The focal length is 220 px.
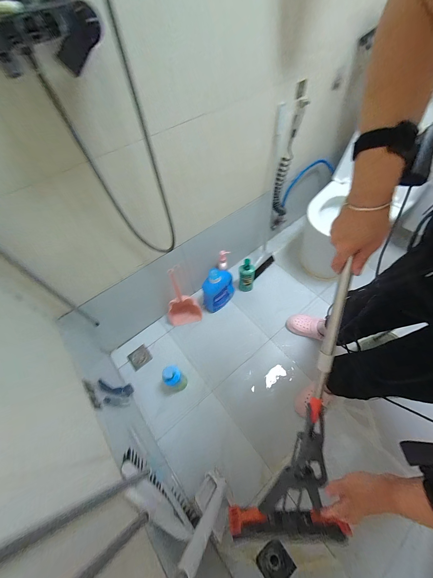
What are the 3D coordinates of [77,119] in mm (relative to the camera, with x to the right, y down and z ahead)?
(-317, -386, 499)

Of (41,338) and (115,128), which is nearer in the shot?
(115,128)

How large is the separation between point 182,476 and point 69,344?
28.35 inches

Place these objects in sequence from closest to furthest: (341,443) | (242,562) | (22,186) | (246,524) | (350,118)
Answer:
(22,186)
(246,524)
(242,562)
(341,443)
(350,118)

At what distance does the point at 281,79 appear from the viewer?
33.91 inches

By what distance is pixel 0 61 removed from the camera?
34.3 centimetres

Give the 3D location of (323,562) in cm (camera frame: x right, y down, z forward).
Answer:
(39.3, 100.3, 80.1)

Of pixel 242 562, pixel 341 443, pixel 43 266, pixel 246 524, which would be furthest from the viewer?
pixel 341 443

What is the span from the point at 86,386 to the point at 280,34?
1.368 metres

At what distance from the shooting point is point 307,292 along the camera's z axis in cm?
137.3

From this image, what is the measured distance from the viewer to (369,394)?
26.52 inches

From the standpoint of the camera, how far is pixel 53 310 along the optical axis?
82.7cm

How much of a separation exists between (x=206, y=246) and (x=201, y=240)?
0.078 m

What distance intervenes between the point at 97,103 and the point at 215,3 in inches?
19.06

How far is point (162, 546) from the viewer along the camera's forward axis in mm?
472

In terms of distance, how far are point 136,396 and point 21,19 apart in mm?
1192

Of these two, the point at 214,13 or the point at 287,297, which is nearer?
the point at 214,13

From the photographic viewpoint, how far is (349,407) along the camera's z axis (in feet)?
3.393

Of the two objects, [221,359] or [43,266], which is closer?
[43,266]

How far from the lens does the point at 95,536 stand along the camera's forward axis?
1.279ft

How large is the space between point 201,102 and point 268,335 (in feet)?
3.575

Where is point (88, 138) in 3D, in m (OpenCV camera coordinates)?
(-0.324, -0.380, 0.551)

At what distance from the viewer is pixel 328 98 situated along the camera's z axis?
3.502 feet
